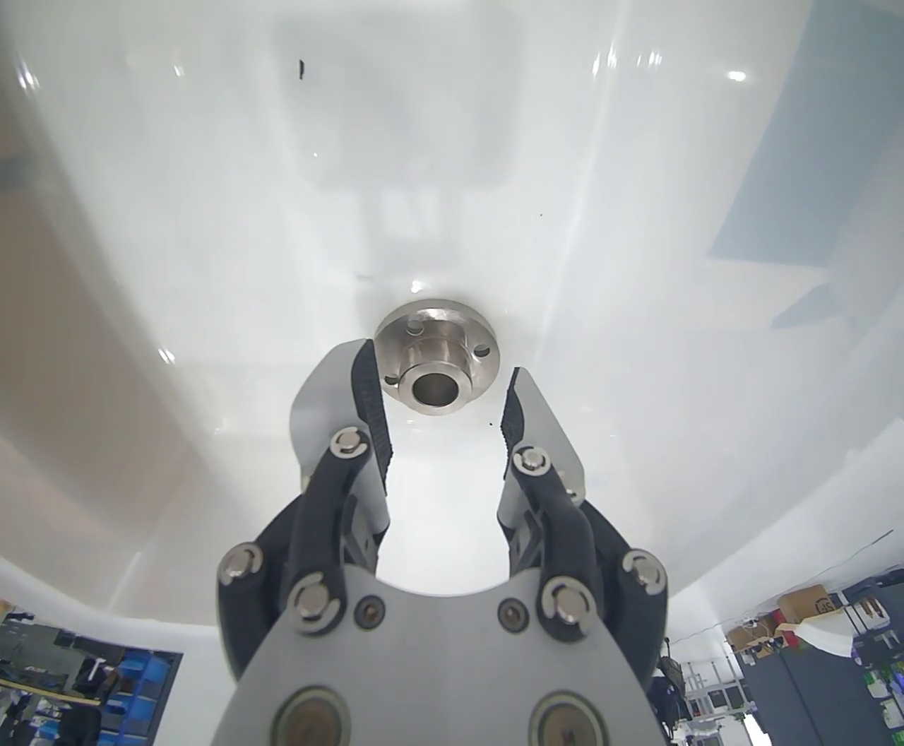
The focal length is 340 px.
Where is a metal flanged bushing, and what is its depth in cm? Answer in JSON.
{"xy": [438, 353], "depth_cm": 13.0}
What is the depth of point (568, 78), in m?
0.091
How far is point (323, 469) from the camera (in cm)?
8.0
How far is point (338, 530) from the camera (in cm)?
7.0
